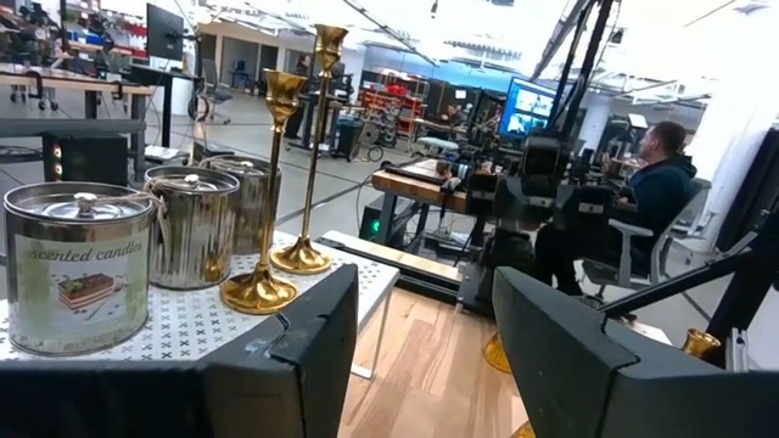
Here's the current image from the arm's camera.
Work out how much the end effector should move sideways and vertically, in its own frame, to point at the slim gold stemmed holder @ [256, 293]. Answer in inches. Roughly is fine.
5 in left, 5 in down

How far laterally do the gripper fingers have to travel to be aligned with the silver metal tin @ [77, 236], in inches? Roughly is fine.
8 in left

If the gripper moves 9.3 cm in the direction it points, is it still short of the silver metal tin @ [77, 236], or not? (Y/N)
Y

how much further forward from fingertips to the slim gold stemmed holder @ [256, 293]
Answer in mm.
about 206 mm

